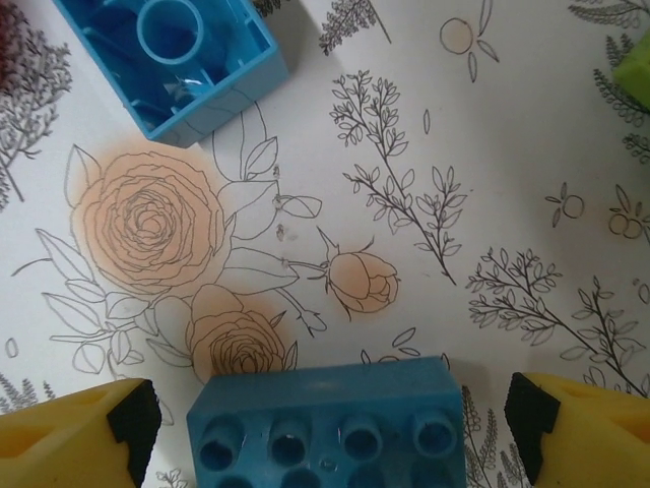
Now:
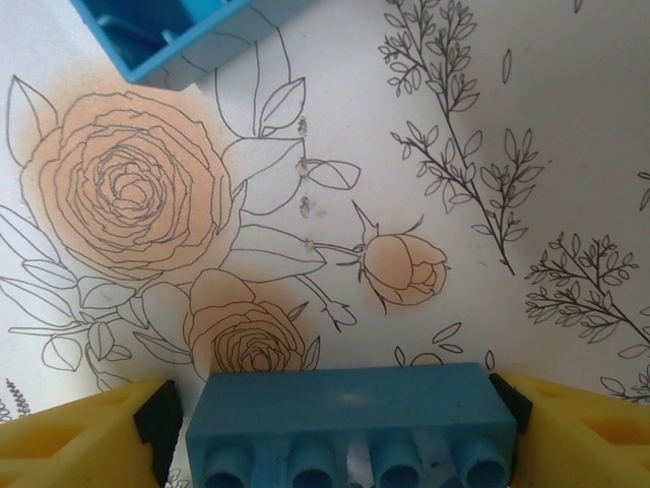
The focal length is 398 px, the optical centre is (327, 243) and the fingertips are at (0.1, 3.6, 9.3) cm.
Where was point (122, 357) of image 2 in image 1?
[136, 361]
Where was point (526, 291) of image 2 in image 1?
[468, 298]
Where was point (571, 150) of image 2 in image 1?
[487, 182]
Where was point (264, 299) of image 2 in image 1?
[250, 309]
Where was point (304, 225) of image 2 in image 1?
[280, 247]
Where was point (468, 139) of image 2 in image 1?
[404, 176]
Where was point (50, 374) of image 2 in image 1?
[78, 377]
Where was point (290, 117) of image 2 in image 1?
[267, 165]
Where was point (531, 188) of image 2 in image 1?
[459, 212]
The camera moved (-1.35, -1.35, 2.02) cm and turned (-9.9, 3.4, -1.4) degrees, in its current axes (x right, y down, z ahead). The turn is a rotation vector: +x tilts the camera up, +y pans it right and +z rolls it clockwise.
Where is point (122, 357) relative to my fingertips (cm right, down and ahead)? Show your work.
Match in image 1: (136, 361)
Lens distortion: small
With the camera's turn undone = (136, 361) rotated by (9.9, -3.4, 1.4) degrees = (111, 287)
Disparity in y = 287 - 357 = -70 px
Pixels from centre = 287 - 243 = 44 px
Depth = (focal length · move down - pixels from centre · move ahead) / disparity = (398 · (-1.35) - 44 · 2.02) / (-70) = (-537.3 - 88.88) / (-70) = -626.18 / (-70) = 8.9 cm
Right of the camera = (x - centre x) · depth / focal length = (122 - 327) · 8.9 / 398 = -4.6 cm
Down from the camera = (y - centre y) · depth / focal length = (357 - 243) · 8.9 / 398 = 2.5 cm
Offset = (right, down, depth) - fingertips = (-4.6, 2.5, 8.9) - (0.1, 3.6, 9.3) = (-4.7, -1.1, -0.4) cm
Would closing now pinch that exact spot? maybe
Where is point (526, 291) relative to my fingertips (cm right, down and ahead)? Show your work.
Match in image 1: (468, 298)
Lens distortion: small
With the camera's turn undone = (468, 298) rotated by (9.9, -3.4, 1.4) degrees = (440, 232)
Disparity in x = 440 - 526 = -86 px
Pixels from centre = 440 - 327 = 113 px
Depth = (focal length · move right - pixels from centre · move ahead) / disparity = (398 · (-1.35) - 113 · 2.02) / (-86) = (-537.3 - 228.26) / (-86) = -765.56 / (-86) = 8.9 cm
Right of the camera = (x - centre x) · depth / focal length = (526 - 327) · 8.9 / 398 = 4.5 cm
Down from the camera = (y - centre y) · depth / focal length = (291 - 243) · 8.9 / 398 = 1.1 cm
Offset = (right, down, depth) - fingertips = (4.5, 1.1, 8.9) - (0.1, 3.6, 9.3) = (4.4, -2.5, -0.4) cm
Would closing now pinch that exact spot? no
